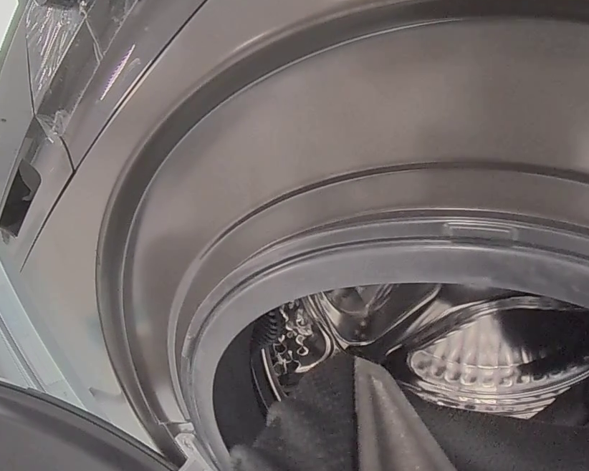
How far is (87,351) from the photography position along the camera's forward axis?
0.289 meters

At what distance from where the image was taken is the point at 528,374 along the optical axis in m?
0.450

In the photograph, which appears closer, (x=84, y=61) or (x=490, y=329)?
(x=84, y=61)

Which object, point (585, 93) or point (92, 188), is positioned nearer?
point (585, 93)

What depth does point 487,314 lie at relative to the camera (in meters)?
0.421

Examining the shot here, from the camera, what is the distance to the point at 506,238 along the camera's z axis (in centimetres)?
10.3

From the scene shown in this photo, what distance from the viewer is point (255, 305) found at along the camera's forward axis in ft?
0.544

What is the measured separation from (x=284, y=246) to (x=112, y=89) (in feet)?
0.342

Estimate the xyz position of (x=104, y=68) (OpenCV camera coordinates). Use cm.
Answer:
(-8.8, -7.2, 14.9)

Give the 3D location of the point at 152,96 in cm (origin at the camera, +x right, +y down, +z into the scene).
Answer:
(-6.0, -5.5, 14.3)

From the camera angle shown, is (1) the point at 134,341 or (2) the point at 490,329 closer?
(1) the point at 134,341

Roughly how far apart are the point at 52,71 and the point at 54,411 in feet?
0.771

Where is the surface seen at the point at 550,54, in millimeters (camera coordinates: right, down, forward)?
(70, -48, 79)

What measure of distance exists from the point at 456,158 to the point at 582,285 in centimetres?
5.7

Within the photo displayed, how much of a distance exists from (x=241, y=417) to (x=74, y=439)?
0.123 meters

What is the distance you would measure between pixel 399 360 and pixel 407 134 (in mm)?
491

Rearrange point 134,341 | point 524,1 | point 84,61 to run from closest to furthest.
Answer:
1. point 524,1
2. point 84,61
3. point 134,341

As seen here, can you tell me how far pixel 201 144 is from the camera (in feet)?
0.498

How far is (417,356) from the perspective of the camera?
517 millimetres

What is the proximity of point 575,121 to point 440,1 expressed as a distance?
5.2 centimetres

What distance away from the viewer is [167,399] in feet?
0.864

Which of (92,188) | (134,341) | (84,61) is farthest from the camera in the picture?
(134,341)

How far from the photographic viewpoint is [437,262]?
0.378 ft
